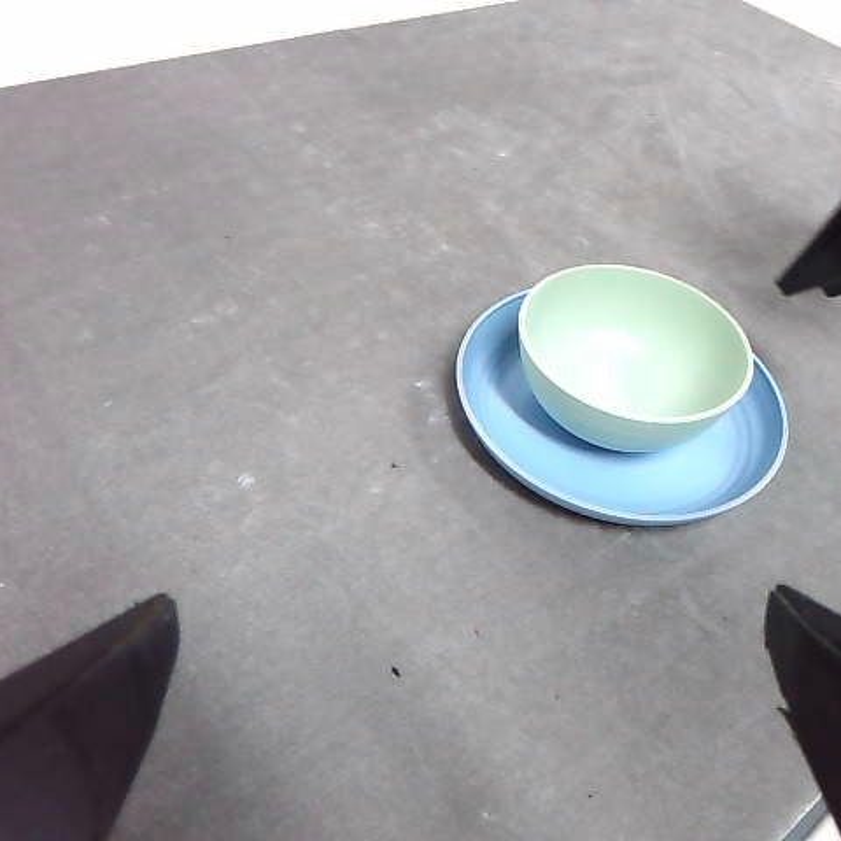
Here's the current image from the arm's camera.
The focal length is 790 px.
**Which direction, left or right, aligns the end effector with the bowl at pixel (636, 351)?**
right

**Teleop check — nudging the hand 800 mm forward, would it still be short of the bowl at pixel (636, 351)? Reply YES or NO.**
NO

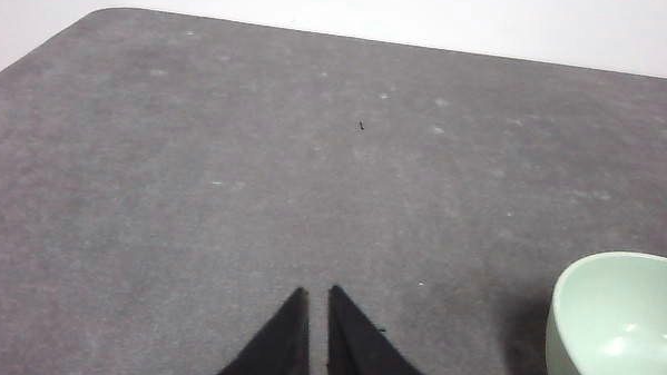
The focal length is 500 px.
**Which direction, left or right, aligns the end effector with the green bowl at pixel (611, 341)?**
right

**Teleop check — nudging the hand 94 mm forward, would it still be short of the green bowl at pixel (611, 341)? Reply YES or NO.**
YES

